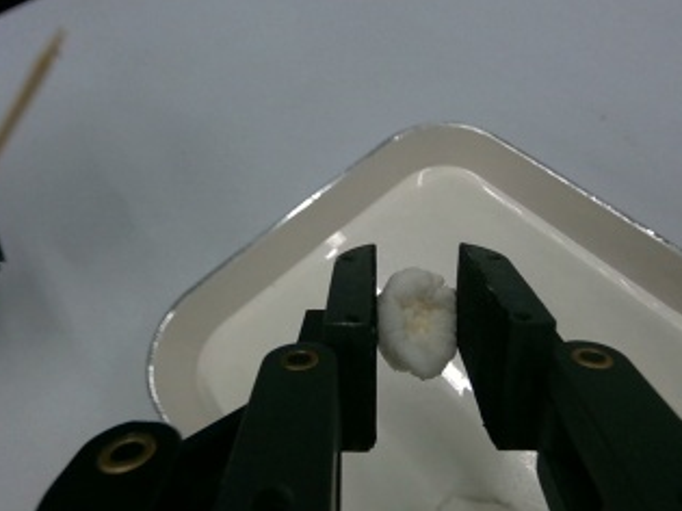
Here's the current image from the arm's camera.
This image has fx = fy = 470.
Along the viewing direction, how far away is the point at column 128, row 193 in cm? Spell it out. Twenty-three centimetres.
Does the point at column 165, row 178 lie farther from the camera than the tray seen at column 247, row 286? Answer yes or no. Yes.
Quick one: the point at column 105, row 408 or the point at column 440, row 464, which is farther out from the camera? The point at column 105, row 408.
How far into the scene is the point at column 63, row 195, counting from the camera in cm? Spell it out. Twenty-four centimetres.
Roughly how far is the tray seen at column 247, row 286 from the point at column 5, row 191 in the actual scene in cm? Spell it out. Seventeen centimetres.
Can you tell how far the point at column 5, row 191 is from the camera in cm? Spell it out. Twenty-six centimetres.
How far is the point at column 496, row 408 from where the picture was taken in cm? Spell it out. Eight centimetres.
